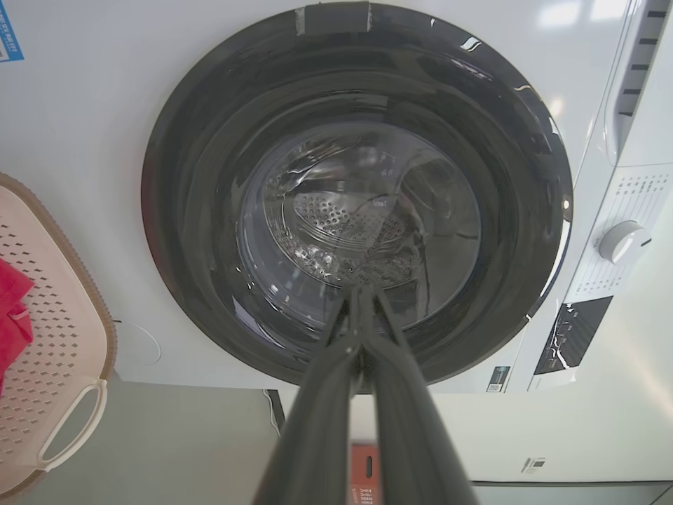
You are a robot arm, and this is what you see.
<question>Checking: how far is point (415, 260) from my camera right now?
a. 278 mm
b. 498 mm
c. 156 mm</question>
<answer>b</answer>
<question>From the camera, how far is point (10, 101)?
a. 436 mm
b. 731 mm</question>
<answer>a</answer>
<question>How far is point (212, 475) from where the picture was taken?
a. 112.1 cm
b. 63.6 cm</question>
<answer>a</answer>
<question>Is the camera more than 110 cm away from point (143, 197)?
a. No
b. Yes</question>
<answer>a</answer>
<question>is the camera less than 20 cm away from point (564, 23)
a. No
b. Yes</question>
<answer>a</answer>
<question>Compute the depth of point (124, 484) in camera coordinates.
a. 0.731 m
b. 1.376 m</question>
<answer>a</answer>
